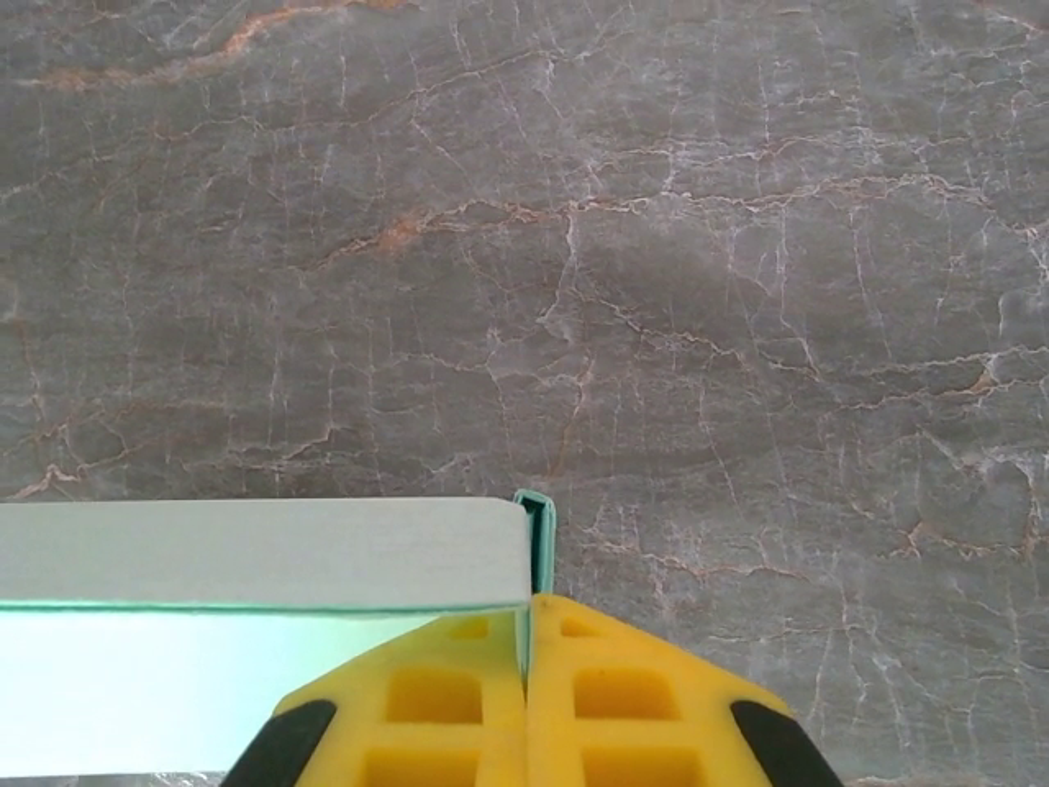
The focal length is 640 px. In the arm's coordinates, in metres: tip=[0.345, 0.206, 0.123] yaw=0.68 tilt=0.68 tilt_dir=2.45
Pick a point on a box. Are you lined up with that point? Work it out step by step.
Box: pixel (246, 558)
Going straight down, the gripper lands at: (586, 576)
Offset right in the picture ≈ -0.034 m
Offset up in the picture ≈ 0.011 m
Picture right, in the arm's axes = (cos(yaw), sin(yaw)) = (cos(0.68), sin(0.68)) = (0.778, 0.629)
Picture up, in the arm's axes = (-sin(yaw), cos(yaw)) = (-0.629, 0.778)
Move = offset right · picture right + offset up · picture up = -0.034 · (0.778, 0.629) + 0.011 · (-0.629, 0.778) = (-0.033, -0.013) m
Target = tip + move = (0.345, 0.206) + (-0.033, -0.013) = (0.312, 0.193) m
Distance to move = √((-0.033)² + (-0.013)²) = 0.035 m
Lined up (within 0.02 m)? 0.035 ≥ 0.02, so no
